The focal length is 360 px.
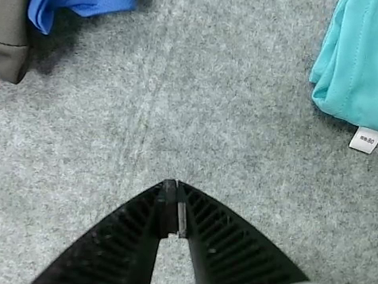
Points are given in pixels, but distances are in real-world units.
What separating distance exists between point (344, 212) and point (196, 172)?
94 mm

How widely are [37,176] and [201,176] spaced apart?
0.343 feet

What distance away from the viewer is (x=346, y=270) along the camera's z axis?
0.750 ft

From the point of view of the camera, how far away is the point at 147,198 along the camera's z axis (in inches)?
4.86

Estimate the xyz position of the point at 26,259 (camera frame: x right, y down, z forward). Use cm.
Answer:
(-10.6, 7.7, 24.0)

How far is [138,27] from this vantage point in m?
0.216

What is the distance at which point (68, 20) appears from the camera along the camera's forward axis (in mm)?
218

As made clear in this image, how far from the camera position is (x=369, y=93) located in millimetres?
201

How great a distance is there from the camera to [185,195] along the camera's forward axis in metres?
0.127

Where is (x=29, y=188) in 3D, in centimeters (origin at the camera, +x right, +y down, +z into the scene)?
(-10.2, 2.9, 23.3)

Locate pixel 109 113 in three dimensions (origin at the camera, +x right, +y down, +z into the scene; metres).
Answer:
(-0.049, -0.018, 0.224)

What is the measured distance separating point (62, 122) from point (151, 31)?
7.9 centimetres

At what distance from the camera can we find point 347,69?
0.198 meters

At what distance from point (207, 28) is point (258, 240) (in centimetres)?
14.9

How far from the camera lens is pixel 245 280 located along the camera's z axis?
8.6 centimetres

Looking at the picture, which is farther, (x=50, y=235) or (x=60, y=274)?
(x=50, y=235)

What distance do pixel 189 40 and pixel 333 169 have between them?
118mm

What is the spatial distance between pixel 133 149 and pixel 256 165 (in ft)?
0.253

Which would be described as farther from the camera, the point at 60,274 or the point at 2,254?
the point at 2,254

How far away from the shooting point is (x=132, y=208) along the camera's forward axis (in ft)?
0.382
